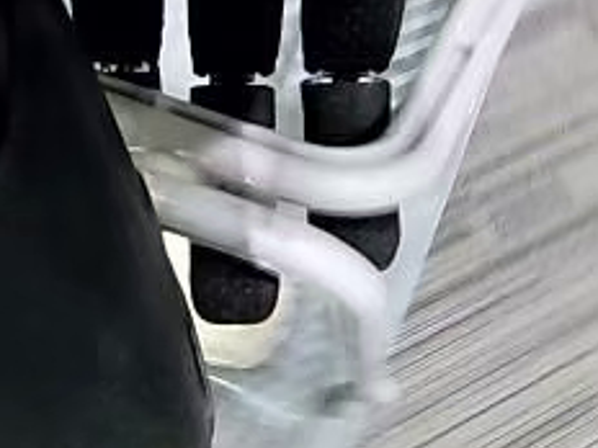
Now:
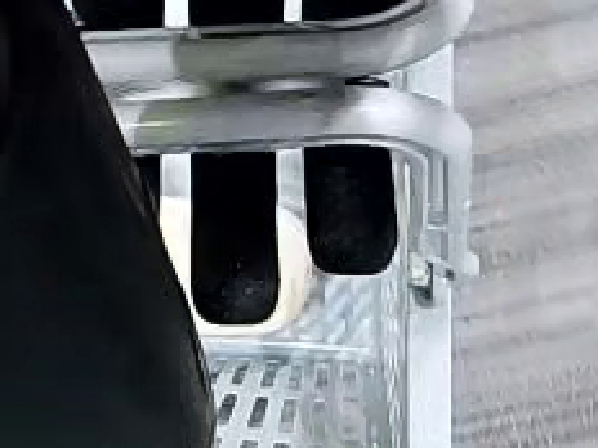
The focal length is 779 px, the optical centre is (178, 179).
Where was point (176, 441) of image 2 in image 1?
on the gripper
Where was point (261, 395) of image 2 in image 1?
hidden
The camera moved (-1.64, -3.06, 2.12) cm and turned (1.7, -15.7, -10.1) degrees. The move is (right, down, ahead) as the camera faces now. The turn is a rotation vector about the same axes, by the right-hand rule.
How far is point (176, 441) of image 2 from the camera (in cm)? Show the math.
In image 1: it moves with the camera, so can't triangulate
Depth by eye: about 9.2 cm
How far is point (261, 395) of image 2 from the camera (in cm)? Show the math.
In image 1: hidden, so can't triangulate
Depth by eye: about 42.4 cm
